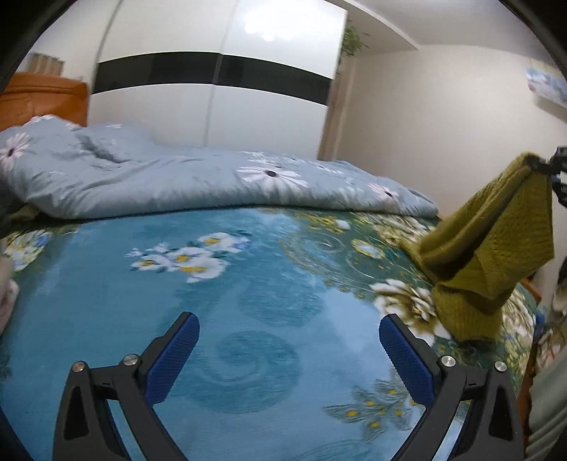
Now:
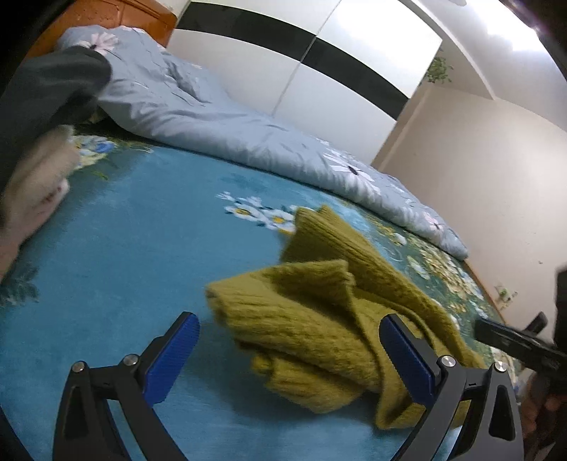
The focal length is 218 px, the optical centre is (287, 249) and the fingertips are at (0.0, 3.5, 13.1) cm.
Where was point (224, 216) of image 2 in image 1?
[130, 274]
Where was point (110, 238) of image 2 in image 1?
[46, 320]
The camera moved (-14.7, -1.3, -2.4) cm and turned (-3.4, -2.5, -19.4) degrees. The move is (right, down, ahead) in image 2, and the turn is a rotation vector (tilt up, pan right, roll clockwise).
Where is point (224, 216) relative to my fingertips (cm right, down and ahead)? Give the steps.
Same point in image 1: (130, 274)
Lens distortion: too large to triangulate
Depth ≈ 32.2 cm
Right of the camera ≈ -9.7 cm
Down from the camera ≈ -5.0 cm
Offset = (right, down, depth) − fingertips = (-9.7, -5.0, 32.2) − (0.0, 3.5, 13.1) = (-9.7, -8.5, 19.1) cm
Would the fingertips close on that exact spot? no
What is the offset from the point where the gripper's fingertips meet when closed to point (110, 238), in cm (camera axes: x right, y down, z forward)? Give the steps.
Same point in image 1: (46, 320)
Lens distortion: too large to triangulate
Depth ≈ 18.8 cm
Right of the camera ≈ -20.3 cm
Down from the camera ≈ -1.2 cm
Offset = (right, down, depth) − fingertips = (-20.3, -1.2, 18.8) − (0.0, 3.5, 13.1) = (-20.3, -4.7, 5.7) cm
Would the fingertips close on that exact spot? no
